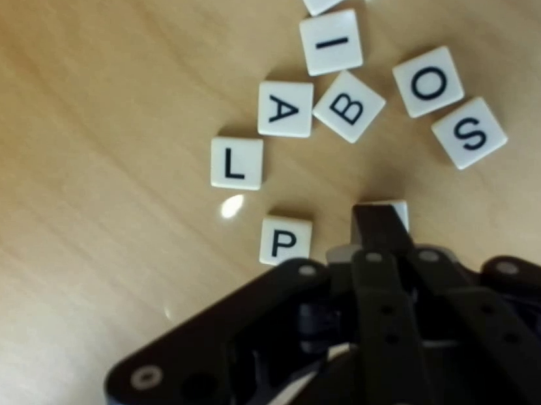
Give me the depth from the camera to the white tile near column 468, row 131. 16.1 centimetres
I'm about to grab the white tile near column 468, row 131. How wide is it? 1.9 centimetres
